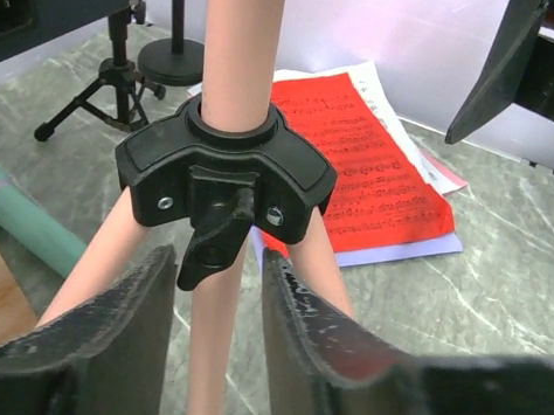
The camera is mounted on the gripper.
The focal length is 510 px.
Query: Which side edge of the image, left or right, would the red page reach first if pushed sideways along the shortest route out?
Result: right
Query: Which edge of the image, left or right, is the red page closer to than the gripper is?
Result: right
